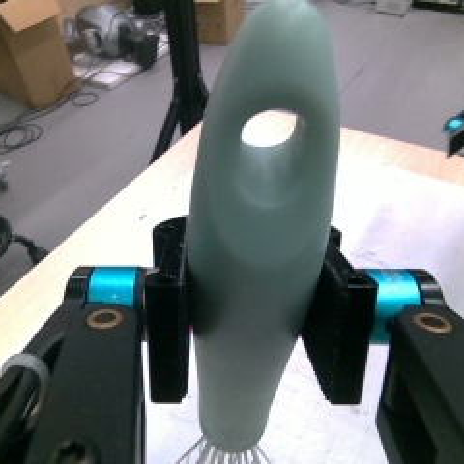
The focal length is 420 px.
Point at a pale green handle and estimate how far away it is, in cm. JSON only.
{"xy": [261, 188], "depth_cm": 7.9}
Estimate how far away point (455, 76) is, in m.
2.097
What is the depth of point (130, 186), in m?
0.659
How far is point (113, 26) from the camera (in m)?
2.326
